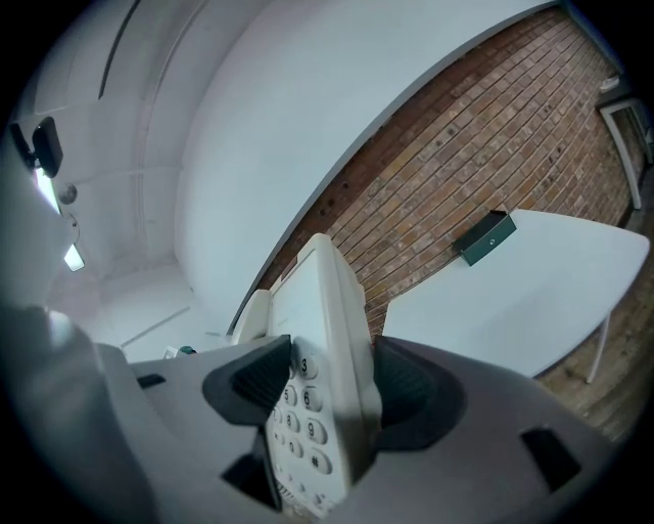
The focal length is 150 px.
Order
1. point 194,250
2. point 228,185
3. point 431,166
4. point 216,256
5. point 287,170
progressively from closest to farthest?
1. point 431,166
2. point 287,170
3. point 228,185
4. point 216,256
5. point 194,250

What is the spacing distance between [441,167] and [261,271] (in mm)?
1229

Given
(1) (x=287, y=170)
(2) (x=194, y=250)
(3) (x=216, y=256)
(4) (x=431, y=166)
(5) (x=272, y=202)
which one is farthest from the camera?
(2) (x=194, y=250)

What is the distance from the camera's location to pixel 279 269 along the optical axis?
1155 millimetres

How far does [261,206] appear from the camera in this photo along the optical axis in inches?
33.08

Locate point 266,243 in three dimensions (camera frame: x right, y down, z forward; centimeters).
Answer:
(-39.1, -11.9, 91.9)

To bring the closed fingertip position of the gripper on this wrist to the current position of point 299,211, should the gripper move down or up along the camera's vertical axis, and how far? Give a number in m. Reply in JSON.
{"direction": "up", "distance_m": 0.311}

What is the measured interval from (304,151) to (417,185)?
545mm

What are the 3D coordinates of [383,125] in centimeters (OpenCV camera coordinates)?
(25.8, -64.6, 56.6)

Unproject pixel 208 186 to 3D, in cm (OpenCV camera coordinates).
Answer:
(-101.1, -63.5, 103.4)

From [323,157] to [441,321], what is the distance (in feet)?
2.615

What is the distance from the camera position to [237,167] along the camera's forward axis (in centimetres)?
83.0

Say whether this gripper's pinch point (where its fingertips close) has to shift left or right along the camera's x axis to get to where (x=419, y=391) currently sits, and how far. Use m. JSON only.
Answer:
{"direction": "right", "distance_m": 0.045}

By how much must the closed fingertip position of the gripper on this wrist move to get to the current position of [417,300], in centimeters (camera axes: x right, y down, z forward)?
(41.1, 12.2, 53.4)

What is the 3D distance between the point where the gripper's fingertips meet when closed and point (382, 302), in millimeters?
840

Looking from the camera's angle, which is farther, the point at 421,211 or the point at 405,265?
the point at 405,265

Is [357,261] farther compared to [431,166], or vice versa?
[357,261]

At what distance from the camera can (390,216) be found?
0.702 m

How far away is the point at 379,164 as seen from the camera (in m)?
0.644

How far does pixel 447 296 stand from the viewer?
50.3 centimetres

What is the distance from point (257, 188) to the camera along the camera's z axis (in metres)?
0.813

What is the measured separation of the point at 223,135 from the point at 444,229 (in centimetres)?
153.2

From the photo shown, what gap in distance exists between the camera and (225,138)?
81.0 centimetres

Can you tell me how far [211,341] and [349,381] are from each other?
2.798 meters

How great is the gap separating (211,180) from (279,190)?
805 mm

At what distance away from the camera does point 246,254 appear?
104.5 cm
